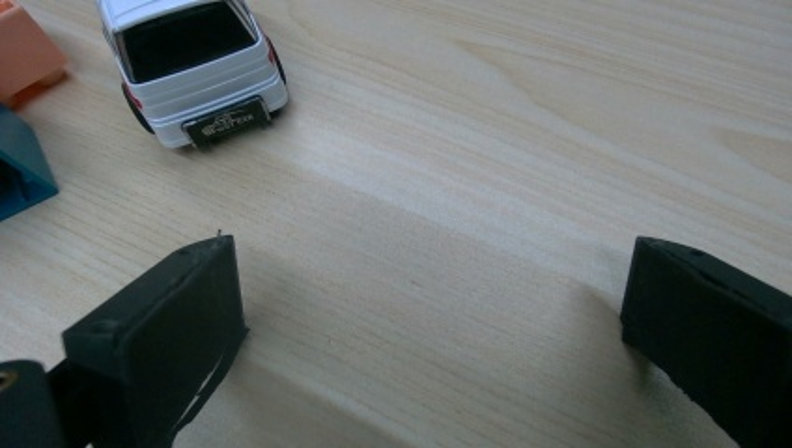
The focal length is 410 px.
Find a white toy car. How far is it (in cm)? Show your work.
Pixel: (197, 56)
Edges: (124, 82), (266, 36)
Size in pixels = sqrt((266 - 124)^2 + (82 - 36)^2) = 149 px
Physical size: about 3.7 cm
Depth = focal length * physical size / size in pixels = 410 * 3.7 / 149 = 10.2 cm
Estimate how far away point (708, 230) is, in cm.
10.8
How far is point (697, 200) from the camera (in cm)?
11.2
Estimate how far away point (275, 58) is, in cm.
11.8
